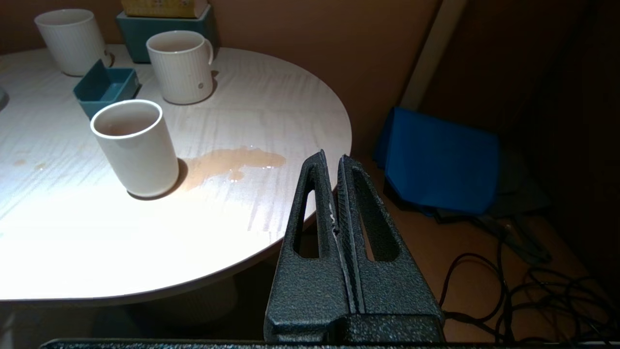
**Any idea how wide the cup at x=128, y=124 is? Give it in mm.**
approx. 70 mm

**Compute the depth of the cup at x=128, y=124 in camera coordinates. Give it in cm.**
approx. 37.2 cm

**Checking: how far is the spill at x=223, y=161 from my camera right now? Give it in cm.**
approx. 44.0 cm

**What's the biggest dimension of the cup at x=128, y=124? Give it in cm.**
approx. 11.7 cm

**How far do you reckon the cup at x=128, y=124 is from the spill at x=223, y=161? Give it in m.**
approx. 0.125 m

